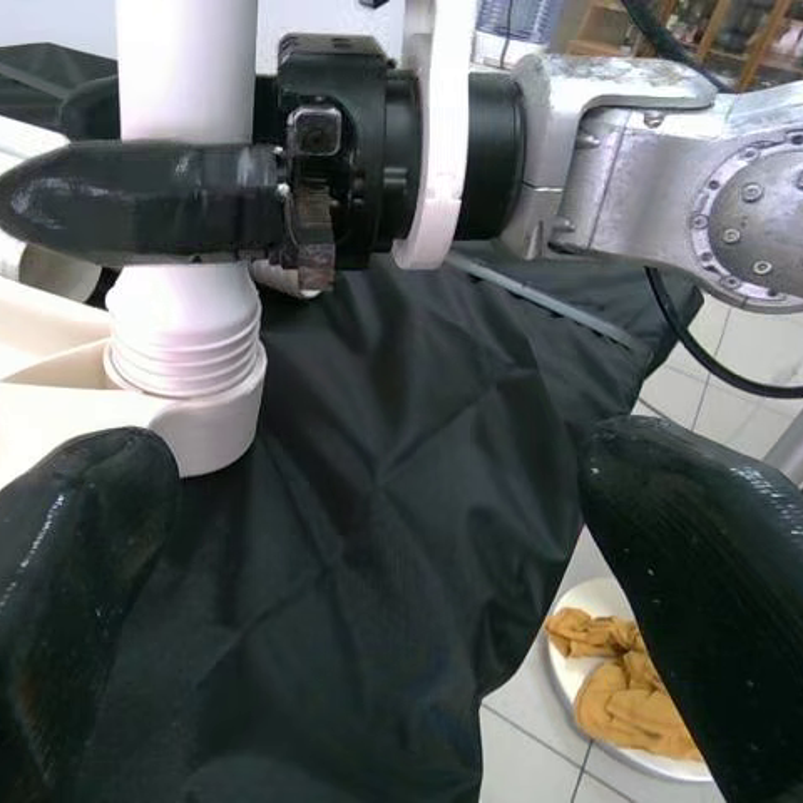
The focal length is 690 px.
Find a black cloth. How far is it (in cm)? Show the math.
Position in the image: (355, 581)
Endpoints: (215, 475), (542, 614)
Span in pixels = √((542 - 215)² + (614 - 475)²) = 355 px
True span ≈ 14.1 cm
Depth = focal length · true span / span in pixels = 690 · 14.1 / 355 = 27.4 cm
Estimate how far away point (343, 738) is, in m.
0.208
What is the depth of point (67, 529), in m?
0.069
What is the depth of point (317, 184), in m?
0.174
